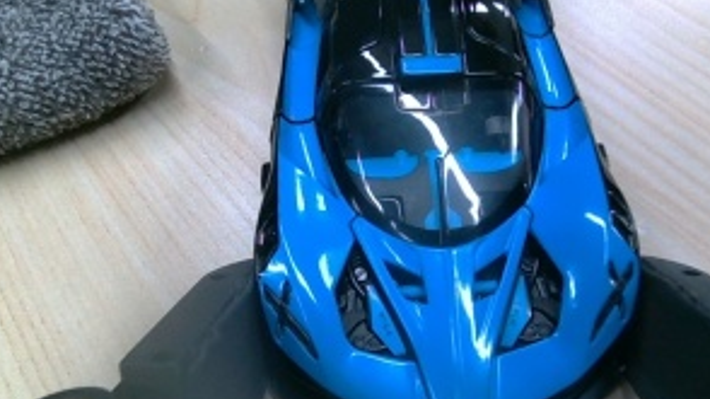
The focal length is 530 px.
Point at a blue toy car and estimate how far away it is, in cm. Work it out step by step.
Location: (447, 252)
Edges: (259, 215), (629, 215)
Size in pixels = 629 − 259 = 370 px
True size ≈ 6.0 cm
Depth = focal length × true size / size in pixels = 530 × 6.0 / 370 = 8.6 cm
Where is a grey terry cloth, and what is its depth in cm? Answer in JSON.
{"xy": [25, 49], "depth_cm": 12.3}
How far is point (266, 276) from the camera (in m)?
0.081
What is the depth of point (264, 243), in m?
0.085
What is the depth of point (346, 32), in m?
0.096
